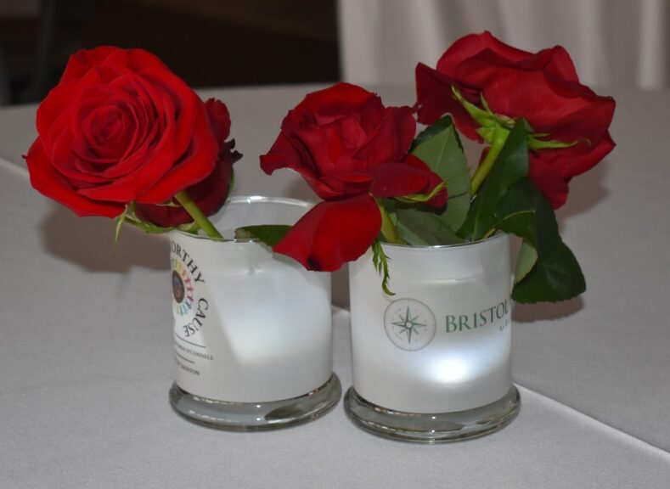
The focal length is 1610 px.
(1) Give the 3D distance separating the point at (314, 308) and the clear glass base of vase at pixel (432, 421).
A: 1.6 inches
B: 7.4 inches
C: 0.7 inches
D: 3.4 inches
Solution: D
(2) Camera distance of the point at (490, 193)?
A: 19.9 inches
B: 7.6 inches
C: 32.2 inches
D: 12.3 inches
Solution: C
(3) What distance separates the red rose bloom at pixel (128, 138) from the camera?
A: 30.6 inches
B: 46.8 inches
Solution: A
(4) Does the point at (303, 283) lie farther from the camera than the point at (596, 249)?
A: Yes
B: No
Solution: B
